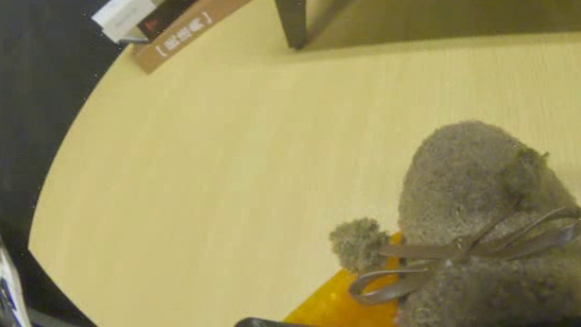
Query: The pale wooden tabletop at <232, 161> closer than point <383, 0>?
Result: Yep
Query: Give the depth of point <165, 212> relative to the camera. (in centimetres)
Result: ~29.1 cm
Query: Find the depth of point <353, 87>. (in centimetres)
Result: ~27.5 cm
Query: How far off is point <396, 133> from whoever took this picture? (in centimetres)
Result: ~22.8 cm
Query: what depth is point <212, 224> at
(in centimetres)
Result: ~25.7 cm
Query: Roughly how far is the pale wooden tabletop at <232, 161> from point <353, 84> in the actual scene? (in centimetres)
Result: ~12.5 cm
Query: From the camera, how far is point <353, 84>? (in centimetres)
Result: ~27.7 cm
